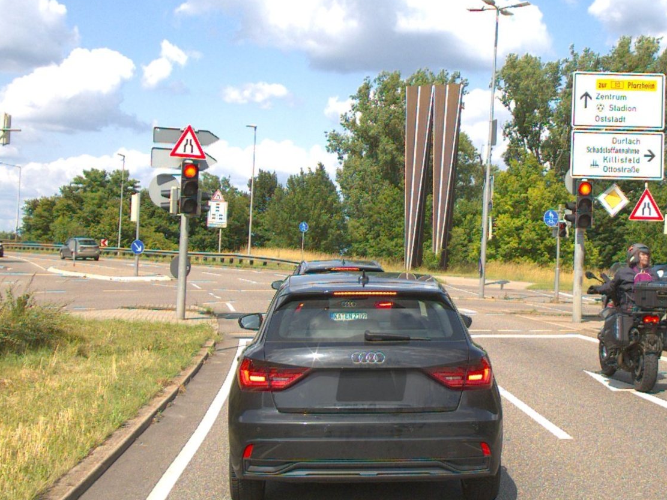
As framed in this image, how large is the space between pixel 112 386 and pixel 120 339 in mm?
5452

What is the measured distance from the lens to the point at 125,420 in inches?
330

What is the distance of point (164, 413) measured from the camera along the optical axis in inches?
372

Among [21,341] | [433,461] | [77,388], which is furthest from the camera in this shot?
[21,341]

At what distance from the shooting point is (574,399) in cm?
1082

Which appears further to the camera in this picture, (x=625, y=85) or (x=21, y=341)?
(x=625, y=85)

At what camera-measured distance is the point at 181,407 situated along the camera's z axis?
10.2 metres

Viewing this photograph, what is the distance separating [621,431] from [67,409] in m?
4.93

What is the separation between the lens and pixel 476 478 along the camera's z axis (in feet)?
18.8

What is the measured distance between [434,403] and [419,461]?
0.34m

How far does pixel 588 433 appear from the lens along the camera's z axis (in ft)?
28.0

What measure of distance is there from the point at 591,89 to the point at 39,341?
15.3 metres

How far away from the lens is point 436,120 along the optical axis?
211ft

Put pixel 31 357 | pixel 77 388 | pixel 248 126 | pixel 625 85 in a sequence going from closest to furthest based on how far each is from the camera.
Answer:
pixel 77 388, pixel 31 357, pixel 625 85, pixel 248 126

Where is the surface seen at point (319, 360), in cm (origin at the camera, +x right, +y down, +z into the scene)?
(-8, 62, 573)

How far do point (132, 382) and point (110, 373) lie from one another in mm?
738

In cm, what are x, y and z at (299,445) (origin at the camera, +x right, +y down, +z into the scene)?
(-19, 108, 563)

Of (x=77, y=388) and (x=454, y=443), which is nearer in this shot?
(x=454, y=443)

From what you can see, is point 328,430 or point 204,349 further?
point 204,349

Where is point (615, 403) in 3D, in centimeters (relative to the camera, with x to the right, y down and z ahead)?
(301, 157, 1024)

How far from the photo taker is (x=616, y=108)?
23.3 metres

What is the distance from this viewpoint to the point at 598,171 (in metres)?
23.3

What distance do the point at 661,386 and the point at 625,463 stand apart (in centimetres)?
428
